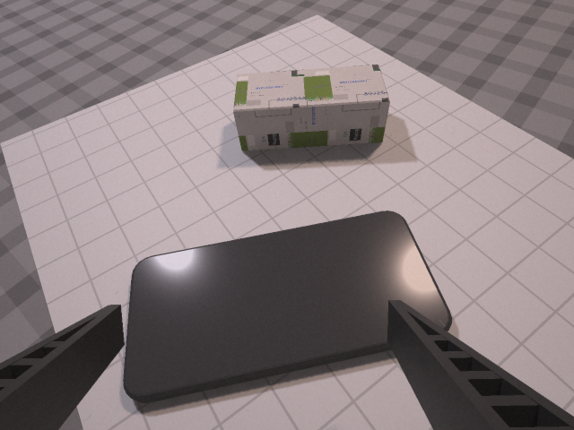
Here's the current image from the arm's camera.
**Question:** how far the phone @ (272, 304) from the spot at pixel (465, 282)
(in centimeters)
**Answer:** 9 cm.

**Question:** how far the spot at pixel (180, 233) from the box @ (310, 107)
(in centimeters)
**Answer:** 10 cm.

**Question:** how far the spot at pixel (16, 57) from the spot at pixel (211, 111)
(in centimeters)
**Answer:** 22 cm.

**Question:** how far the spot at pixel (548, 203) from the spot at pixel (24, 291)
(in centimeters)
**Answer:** 28 cm.

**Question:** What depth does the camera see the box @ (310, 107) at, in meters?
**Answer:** 0.21 m.

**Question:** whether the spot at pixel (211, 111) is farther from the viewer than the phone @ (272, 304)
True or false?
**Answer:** True.

